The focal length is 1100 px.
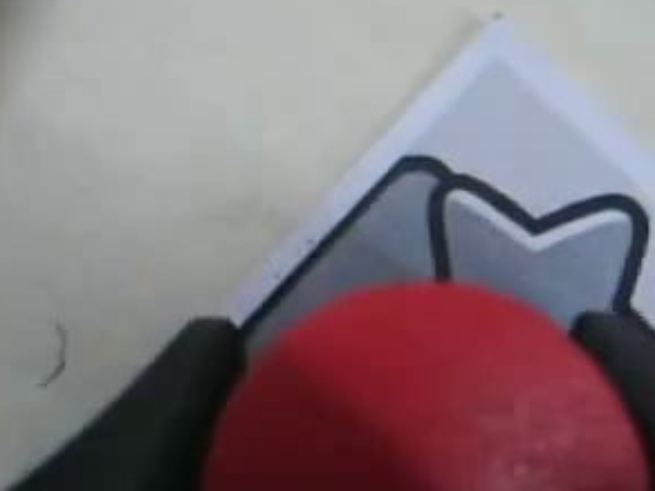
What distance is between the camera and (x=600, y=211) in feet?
0.474

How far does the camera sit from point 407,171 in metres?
0.145

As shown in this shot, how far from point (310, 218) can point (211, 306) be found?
0.67 inches

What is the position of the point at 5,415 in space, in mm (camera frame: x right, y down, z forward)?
(-41, 21, 145)

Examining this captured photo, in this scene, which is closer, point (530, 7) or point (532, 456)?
point (532, 456)

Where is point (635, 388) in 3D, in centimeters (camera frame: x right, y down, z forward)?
(2.7, 1.3, 9.8)

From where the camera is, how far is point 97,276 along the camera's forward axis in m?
0.145

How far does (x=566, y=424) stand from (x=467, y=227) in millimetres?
64

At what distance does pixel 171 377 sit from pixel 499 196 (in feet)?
0.195

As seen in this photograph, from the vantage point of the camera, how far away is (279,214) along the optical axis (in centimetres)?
14.5

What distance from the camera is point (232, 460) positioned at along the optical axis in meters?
0.084

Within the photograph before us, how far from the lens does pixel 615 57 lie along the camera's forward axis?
146mm

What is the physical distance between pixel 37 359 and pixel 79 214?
0.063ft

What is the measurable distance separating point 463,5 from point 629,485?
0.263ft

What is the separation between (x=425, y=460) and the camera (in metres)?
0.080

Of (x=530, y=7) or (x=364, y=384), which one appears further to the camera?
(x=530, y=7)

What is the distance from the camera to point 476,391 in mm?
82

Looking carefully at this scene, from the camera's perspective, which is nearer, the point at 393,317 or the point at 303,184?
the point at 393,317

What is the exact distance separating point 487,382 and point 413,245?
0.207 feet

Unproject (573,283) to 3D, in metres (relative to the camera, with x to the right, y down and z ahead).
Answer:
(0.032, 0.005, 0.145)

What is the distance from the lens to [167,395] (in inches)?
3.84
